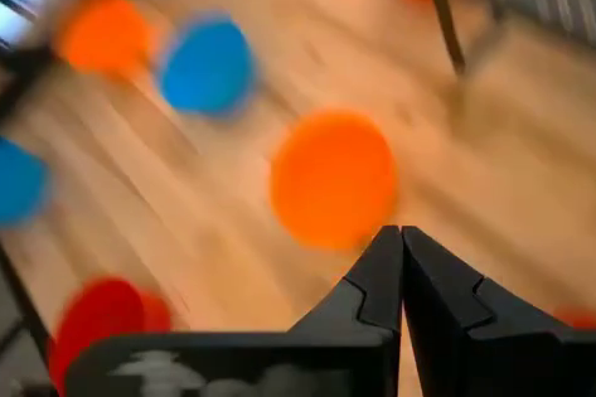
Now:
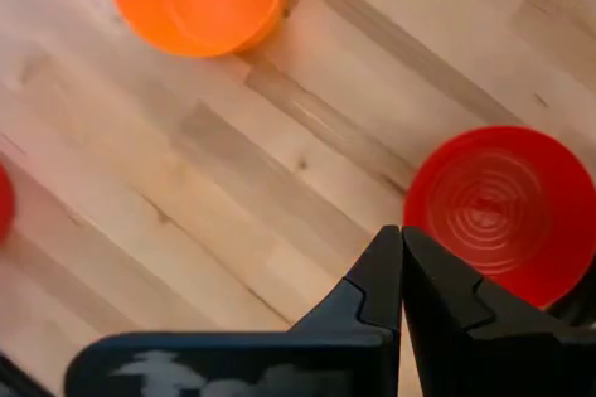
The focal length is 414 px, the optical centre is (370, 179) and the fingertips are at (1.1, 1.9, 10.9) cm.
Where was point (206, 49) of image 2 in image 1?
[329, 241]
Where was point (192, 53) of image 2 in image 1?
[320, 242]
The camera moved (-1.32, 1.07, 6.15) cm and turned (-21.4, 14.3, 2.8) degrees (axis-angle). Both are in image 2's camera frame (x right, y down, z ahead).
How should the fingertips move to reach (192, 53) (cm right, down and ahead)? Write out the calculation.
Same point in image 1: (320, 242)
Lens distortion: small
Corrected for the turn = (320, 242) rotated by (21.4, -14.3, -2.8) degrees = (206, 89)
Disparity in y = 89 - 53 = 36 px
Pixels from centre = 89 - 179 = -90 px
Depth = (focal length * move down - pixels from centre * move ahead) / disparity = (414 * 1.07 - (-90) * 6.15) / 36 = (442.98 - (-553.5)) / 36 = 996.48 / 36 = 27.7 cm
Right of the camera = (x - centre x) * depth / focal length = (192 - 370) * 27.7 / 414 = -11.9 cm
Down from the camera = (y - centre y) * depth / focal length = (53 - 179) * 27.7 / 414 = -8.4 cm
From the fingertips = (right, down, depth) - fingertips = (-11.9, -8.4, 27.7) - (1.1, 1.9, 10.9) = (-13.0, -10.3, 16.8) cm
Between the fingers? no
